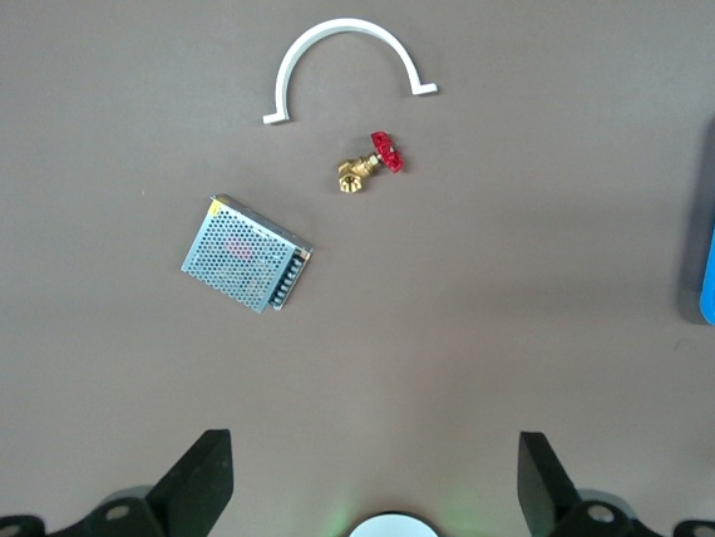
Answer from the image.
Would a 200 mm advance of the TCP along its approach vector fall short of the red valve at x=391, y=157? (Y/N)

Y

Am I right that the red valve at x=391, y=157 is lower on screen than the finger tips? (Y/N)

N

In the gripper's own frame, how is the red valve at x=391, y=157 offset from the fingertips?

left 5 mm, up 159 mm and forward 389 mm

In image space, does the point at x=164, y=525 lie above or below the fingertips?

below

